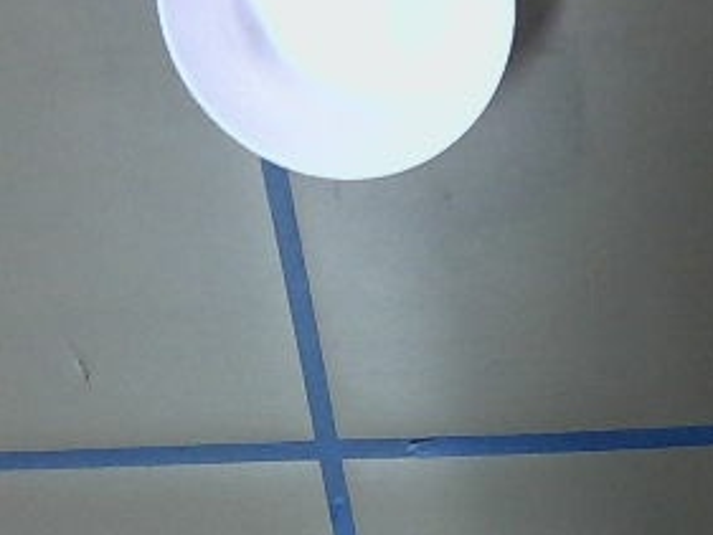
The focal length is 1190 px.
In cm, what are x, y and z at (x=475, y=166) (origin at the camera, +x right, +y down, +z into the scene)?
(4.5, -3.8, 45.2)

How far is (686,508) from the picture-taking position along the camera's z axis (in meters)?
0.491

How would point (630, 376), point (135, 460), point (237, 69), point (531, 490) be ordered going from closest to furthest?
point (237, 69) < point (630, 376) < point (531, 490) < point (135, 460)

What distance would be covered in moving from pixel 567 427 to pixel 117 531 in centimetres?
21.8

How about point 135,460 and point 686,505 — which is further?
point 135,460

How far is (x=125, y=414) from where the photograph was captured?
1.753 feet

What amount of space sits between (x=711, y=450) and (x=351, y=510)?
0.161 m

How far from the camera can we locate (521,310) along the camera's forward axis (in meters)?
0.472

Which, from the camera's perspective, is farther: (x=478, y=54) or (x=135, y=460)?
(x=135, y=460)

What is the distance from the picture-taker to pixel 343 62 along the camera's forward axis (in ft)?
1.451

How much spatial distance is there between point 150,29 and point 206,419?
0.551ft

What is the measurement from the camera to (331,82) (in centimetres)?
44.5

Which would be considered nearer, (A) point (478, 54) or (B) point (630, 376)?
(A) point (478, 54)

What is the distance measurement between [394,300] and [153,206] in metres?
0.103

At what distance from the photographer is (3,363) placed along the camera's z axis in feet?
1.765

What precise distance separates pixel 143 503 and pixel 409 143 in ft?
0.762

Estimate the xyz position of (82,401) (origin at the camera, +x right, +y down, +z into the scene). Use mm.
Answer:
(-119, 60, 537)

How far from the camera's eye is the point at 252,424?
20.56 inches

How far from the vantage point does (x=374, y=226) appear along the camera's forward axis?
47.2 centimetres

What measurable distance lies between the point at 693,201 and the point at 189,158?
7.71 inches

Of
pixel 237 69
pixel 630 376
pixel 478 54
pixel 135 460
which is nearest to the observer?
pixel 478 54

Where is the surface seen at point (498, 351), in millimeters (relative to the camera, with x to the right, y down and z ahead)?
(58, 34, 481)

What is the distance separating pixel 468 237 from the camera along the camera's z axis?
46.5 centimetres
